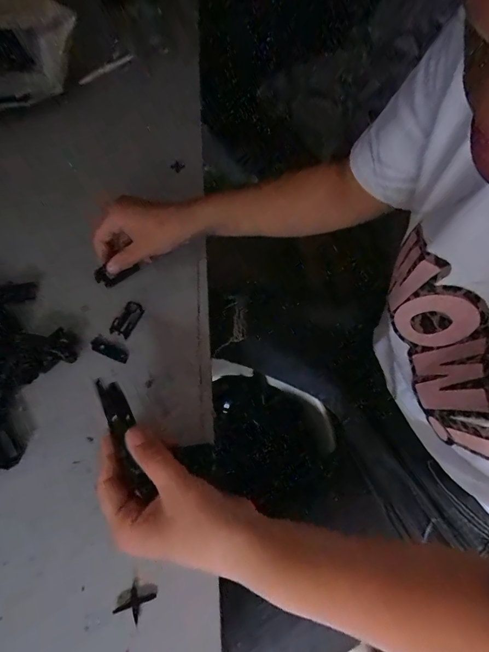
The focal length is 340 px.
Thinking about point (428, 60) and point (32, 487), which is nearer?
point (428, 60)

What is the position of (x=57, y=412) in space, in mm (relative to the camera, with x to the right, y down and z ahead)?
(-173, 79, 309)

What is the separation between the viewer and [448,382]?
0.236 m

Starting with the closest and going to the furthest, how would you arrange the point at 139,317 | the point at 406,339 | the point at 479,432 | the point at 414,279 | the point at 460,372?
the point at 479,432 < the point at 460,372 < the point at 414,279 < the point at 406,339 < the point at 139,317

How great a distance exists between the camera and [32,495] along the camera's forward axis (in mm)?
280

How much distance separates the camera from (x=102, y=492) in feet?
0.730

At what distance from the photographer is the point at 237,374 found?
24.31 inches

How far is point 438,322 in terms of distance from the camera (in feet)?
0.832

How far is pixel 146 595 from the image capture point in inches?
9.49

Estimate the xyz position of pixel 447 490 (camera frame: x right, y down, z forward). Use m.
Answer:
(0.234, 0.191, 0.388)

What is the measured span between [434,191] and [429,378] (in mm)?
140

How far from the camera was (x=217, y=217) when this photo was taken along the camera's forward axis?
34.4cm

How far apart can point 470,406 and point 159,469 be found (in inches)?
7.97

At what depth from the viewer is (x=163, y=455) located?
223 mm

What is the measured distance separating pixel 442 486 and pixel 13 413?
463 mm

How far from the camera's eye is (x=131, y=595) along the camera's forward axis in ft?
0.788

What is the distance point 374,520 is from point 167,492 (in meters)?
0.305

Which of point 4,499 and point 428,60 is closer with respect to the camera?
point 428,60

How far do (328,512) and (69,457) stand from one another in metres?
0.319

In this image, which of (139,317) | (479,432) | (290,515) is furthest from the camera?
(290,515)

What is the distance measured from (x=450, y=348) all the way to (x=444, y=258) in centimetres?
6.6

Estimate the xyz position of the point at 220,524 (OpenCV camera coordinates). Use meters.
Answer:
(-0.015, 0.120, 0.203)
